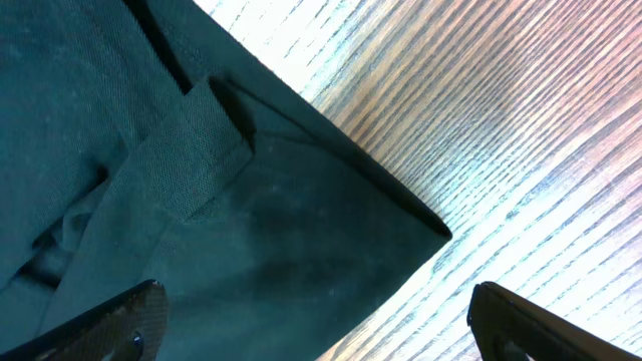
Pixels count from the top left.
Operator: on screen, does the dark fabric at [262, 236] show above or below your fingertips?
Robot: above
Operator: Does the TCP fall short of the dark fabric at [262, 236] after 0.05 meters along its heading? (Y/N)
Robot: Y
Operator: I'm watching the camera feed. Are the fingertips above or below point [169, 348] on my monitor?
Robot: above
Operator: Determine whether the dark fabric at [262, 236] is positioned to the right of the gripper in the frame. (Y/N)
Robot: N
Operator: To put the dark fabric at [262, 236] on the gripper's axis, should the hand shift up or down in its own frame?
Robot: down
